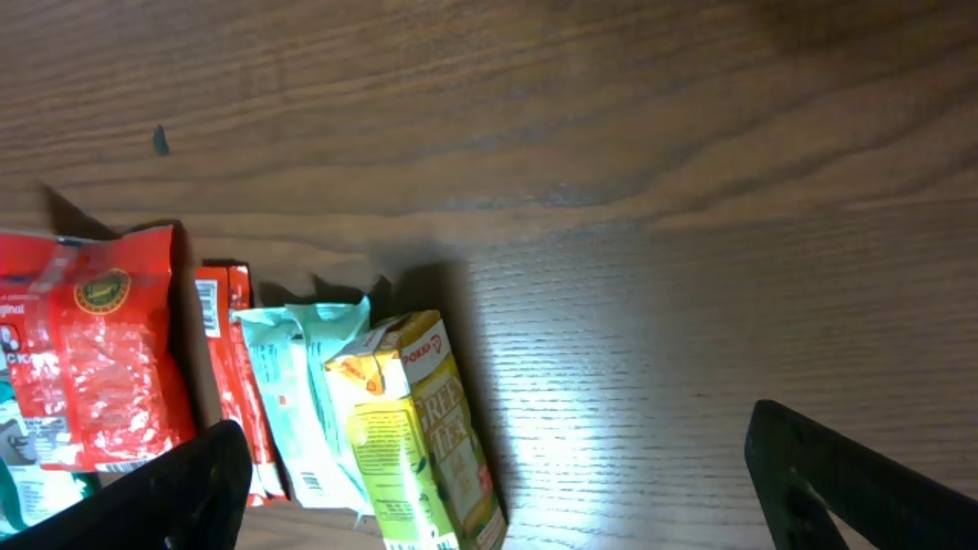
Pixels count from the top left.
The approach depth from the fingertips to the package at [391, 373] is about 10 centimeters.
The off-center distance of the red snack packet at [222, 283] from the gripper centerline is 15 centimeters to the left.
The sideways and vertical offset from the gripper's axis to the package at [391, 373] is 4 centimeters to the left and 5 centimeters down.
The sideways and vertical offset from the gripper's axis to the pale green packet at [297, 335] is 10 centimeters to the left and 6 centimeters down.
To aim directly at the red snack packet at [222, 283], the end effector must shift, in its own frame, down.
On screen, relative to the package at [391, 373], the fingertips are lower.
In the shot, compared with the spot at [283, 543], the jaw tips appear higher.
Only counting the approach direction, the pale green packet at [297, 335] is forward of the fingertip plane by 14 centimeters.
